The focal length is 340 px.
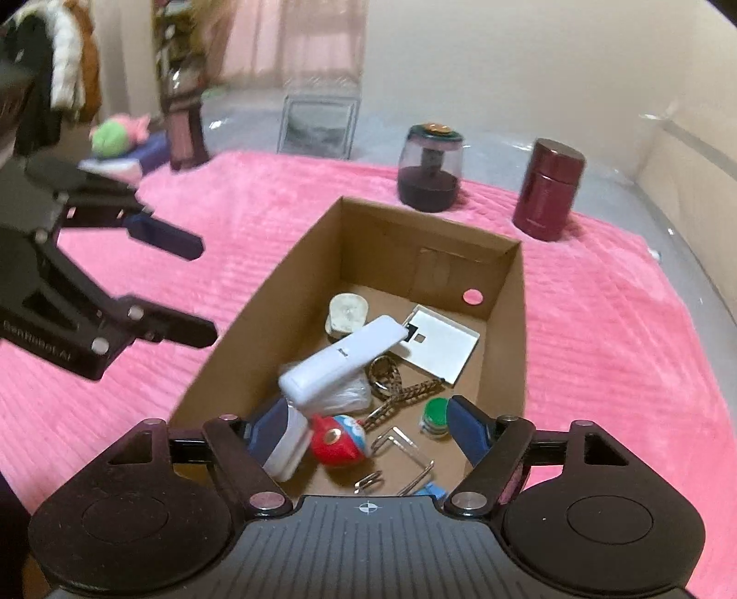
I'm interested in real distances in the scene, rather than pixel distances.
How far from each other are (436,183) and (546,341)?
0.36 meters

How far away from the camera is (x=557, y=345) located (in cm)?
40.7

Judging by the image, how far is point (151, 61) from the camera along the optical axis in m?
1.34

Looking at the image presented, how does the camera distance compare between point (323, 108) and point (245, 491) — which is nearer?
point (245, 491)

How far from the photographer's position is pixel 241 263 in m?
0.49

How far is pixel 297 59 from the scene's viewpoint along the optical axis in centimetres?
170.3

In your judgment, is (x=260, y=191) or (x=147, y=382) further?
(x=260, y=191)

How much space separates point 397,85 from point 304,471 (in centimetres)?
135.5

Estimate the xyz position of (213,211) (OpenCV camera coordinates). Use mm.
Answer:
(-301, -208, 600)

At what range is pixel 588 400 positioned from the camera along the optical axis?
0.35 m

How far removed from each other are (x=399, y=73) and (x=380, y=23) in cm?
23.2

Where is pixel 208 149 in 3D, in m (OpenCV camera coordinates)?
(-0.492, -0.524, 0.890)

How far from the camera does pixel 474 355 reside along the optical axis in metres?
0.39

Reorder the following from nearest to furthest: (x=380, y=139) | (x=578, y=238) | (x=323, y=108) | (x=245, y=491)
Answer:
(x=245, y=491), (x=578, y=238), (x=323, y=108), (x=380, y=139)

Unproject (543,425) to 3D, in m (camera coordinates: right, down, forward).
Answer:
(0.192, 0.116, 0.330)

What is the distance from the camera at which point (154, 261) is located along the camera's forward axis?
494 millimetres

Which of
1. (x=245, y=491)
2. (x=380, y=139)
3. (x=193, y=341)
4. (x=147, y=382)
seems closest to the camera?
(x=245, y=491)

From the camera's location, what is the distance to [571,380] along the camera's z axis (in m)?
0.37

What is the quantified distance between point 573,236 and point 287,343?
611mm

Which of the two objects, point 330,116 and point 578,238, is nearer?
point 578,238

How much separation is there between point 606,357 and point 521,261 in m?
0.22

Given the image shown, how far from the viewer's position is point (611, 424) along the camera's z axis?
1.073 ft

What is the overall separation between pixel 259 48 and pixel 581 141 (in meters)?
1.99
